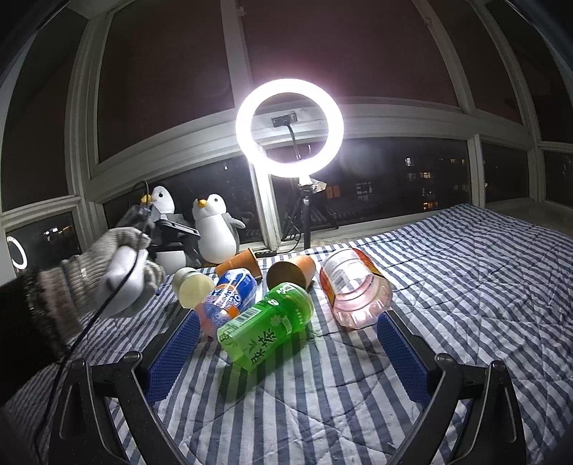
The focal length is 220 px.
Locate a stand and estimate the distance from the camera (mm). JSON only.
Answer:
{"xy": [289, 128], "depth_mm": 521}

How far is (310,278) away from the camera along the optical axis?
372 mm

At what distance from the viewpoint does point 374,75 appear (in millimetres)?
542

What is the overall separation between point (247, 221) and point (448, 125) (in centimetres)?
82.9

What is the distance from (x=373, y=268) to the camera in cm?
26.6

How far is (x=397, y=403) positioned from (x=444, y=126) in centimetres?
85.1

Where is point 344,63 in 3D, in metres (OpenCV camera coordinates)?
(0.191, -0.623, 0.531)

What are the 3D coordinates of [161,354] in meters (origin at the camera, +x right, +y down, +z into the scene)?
(-0.051, 0.043, 0.071)

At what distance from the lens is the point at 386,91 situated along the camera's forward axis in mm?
560

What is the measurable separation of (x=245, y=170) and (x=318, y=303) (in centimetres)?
50.0

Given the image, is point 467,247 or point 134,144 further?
point 134,144

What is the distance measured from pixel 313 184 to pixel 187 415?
58.1cm

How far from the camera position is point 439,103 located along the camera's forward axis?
547mm

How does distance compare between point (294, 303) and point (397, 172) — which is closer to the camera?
point (294, 303)

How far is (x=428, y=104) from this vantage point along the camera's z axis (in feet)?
1.80

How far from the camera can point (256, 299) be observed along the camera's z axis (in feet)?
1.31

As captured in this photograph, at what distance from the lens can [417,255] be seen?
0.42 m
